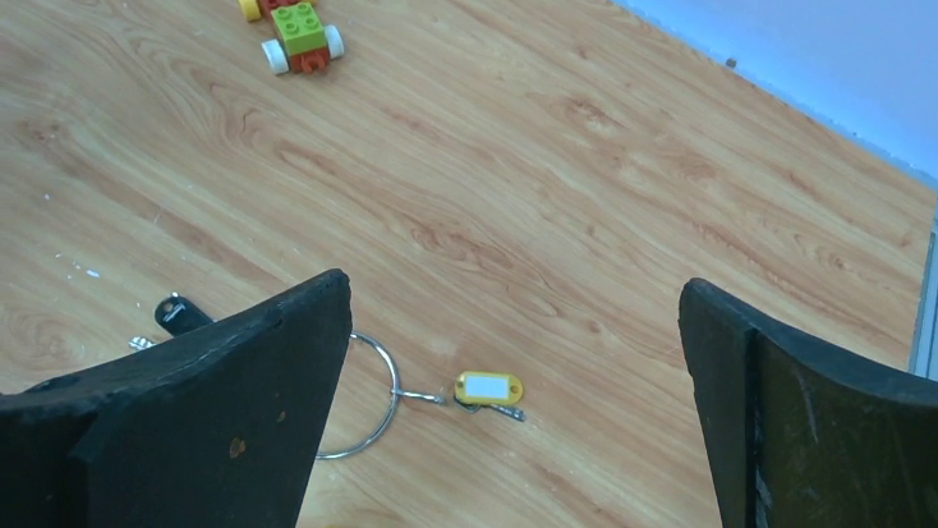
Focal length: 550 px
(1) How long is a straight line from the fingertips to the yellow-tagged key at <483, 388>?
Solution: 25.9 cm.
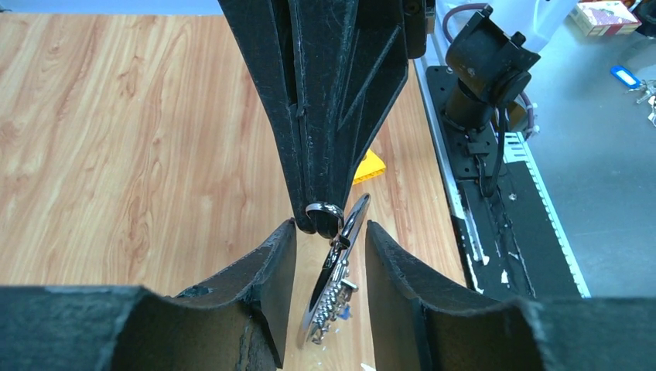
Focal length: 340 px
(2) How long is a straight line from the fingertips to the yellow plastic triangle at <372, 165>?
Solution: 27.8 cm.
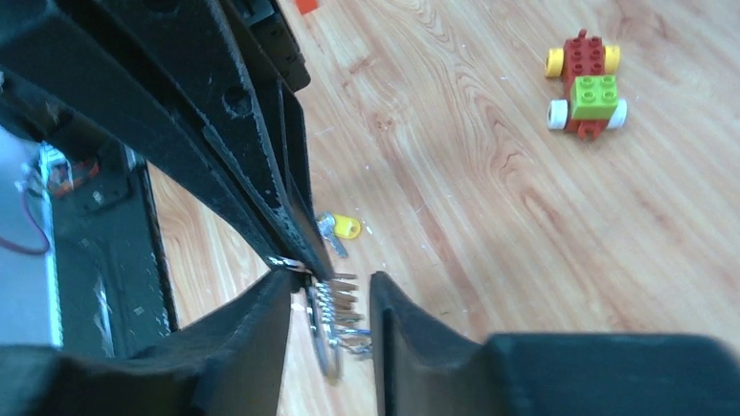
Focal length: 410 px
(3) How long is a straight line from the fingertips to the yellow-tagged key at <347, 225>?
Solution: 25.7 cm.
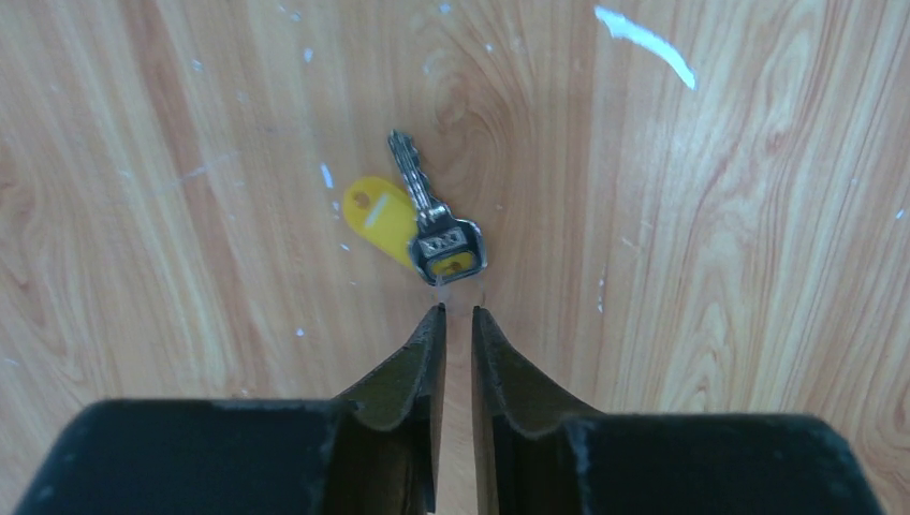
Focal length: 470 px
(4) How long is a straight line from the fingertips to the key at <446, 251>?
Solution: 2.2 cm.
